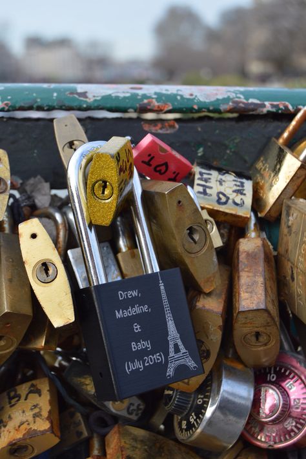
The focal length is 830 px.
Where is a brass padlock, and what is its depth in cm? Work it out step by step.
Pixel: (255, 299)
Edges: (252, 213), (258, 366)
Apparent size = √((258 − 252)² + (366 − 213)²) = 153 px
True size ≈ 7.3 cm
Distance = focal length × true size / apparent size = 830 × 7.3 / 153 = 39.6 cm
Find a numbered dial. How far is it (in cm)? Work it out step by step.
Pixel: (194, 411)
Edges: (179, 439), (210, 373)
Apparent size = √((210 − 179)² + (439 − 373)²) = 73 px
True size ≈ 3.5 cm
Distance = focal length × true size / apparent size = 830 × 3.5 / 73 = 39.8 cm
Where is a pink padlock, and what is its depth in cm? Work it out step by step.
Pixel: (159, 160)
Edges: (134, 147), (186, 174)
Apparent size = √((186 − 134)² + (174 − 147)²) = 59 px
True size ≈ 3.0 cm
Distance = focal length × true size / apparent size = 830 × 3.0 / 59 = 42.2 cm
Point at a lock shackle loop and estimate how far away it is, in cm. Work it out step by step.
Pixel: (84, 214)
Edges: (79, 147), (94, 285)
Apparent size = √((94 − 79)² + (285 − 147)²) = 139 px
True size ≈ 6.3 cm
Distance = focal length × true size / apparent size = 830 × 6.3 / 139 = 37.6 cm
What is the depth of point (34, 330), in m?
0.385
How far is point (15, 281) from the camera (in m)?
0.379
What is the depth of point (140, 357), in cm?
35.8
